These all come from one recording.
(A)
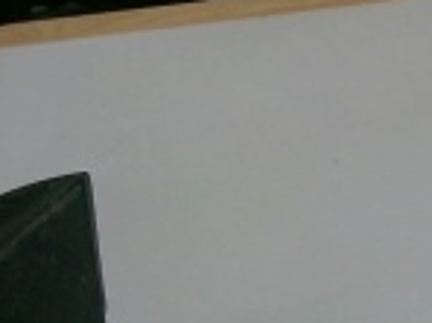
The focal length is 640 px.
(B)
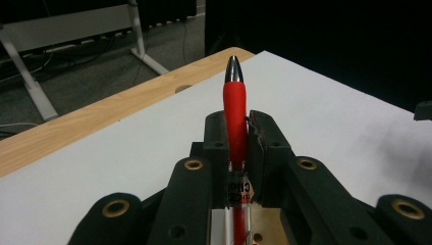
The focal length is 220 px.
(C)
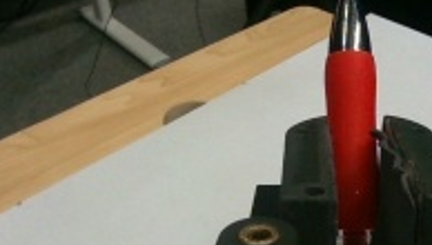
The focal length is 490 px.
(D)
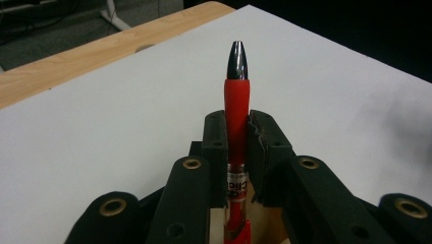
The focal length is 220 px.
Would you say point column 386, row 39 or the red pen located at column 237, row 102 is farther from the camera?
Point column 386, row 39.
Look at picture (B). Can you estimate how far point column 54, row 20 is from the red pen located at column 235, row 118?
68 inches.
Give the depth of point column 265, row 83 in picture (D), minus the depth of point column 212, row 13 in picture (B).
-44 inches.
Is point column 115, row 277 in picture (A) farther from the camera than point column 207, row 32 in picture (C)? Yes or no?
No.
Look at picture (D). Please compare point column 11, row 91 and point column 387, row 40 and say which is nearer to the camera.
Point column 11, row 91.
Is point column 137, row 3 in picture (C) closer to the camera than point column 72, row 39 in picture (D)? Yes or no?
No.
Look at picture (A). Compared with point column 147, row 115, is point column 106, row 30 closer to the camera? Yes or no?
No.
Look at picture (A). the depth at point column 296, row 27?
17 inches.
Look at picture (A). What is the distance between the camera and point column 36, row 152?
13 inches.
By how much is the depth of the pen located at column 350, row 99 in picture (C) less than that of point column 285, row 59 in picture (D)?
10 inches.
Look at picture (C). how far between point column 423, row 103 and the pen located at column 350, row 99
14 inches.
